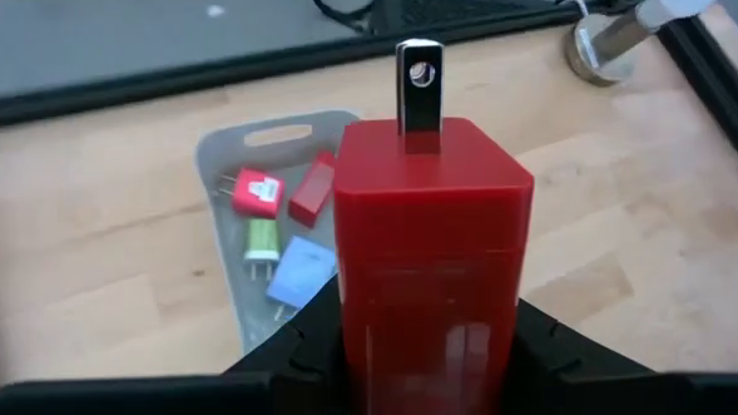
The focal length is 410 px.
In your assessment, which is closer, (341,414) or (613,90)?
(341,414)

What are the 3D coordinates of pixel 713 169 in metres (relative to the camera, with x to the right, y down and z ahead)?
(0.458, -0.050, 0.536)

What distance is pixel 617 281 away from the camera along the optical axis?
438 mm

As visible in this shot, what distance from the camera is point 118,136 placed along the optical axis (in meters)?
0.360

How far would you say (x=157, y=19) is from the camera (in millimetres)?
1341

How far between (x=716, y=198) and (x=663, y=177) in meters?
0.080

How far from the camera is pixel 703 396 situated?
3.5 cm

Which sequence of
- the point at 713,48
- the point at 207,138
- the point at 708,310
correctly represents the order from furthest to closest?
1. the point at 713,48
2. the point at 708,310
3. the point at 207,138

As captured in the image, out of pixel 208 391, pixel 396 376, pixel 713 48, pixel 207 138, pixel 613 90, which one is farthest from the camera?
pixel 713 48

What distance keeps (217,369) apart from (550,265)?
336 mm

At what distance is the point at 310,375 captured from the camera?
0.187 feet

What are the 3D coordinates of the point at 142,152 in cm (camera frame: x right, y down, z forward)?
(-20.3, -4.9, 36.1)

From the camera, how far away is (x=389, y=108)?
0.444 m

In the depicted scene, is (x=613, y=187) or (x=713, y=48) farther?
(x=713, y=48)

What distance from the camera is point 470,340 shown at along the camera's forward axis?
0.065 meters

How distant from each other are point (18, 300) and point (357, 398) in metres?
0.344

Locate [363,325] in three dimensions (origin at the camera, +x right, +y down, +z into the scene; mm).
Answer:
(-1, 19, 64)

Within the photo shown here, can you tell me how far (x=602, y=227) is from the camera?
45.9 centimetres

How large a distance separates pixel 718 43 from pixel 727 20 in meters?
0.068

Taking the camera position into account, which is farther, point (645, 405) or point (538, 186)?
point (538, 186)

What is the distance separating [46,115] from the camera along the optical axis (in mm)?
346

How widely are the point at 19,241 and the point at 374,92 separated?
34.4 centimetres

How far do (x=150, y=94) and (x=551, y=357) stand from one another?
16.12 inches
